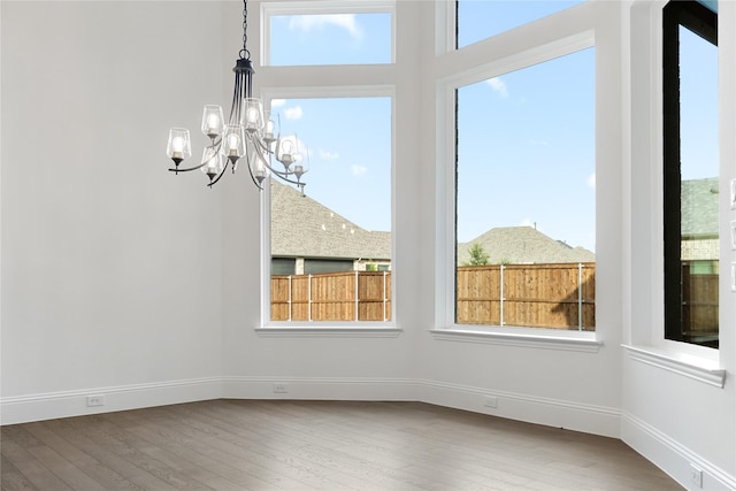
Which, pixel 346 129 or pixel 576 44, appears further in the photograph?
pixel 346 129

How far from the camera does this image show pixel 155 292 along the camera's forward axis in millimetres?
5621

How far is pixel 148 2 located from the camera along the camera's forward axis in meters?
5.63

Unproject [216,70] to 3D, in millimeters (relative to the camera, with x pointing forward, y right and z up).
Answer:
(5988, -1354, 1566)

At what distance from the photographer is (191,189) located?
5.82m

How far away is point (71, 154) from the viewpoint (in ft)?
17.1

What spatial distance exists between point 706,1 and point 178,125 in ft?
13.3

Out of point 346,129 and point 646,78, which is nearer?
point 646,78

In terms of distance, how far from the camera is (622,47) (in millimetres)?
4453

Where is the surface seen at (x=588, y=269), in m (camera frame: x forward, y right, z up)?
(4.81, 1.59, -0.17)

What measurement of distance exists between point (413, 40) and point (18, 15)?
3.12 m

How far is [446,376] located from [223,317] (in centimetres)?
203

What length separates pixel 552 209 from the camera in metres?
5.11

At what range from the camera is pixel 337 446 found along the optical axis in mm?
4262

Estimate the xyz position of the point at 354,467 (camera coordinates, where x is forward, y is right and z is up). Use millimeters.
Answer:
(3809, -75, -1264)

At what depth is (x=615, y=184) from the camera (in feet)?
14.8

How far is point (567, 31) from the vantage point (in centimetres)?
481

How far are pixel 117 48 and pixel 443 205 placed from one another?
9.78 ft

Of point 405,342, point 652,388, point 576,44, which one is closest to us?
point 652,388

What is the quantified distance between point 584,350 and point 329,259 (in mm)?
2331

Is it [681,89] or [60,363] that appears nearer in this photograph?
[681,89]

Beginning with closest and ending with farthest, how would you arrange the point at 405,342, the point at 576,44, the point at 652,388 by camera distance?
the point at 652,388, the point at 576,44, the point at 405,342

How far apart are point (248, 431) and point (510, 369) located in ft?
6.55
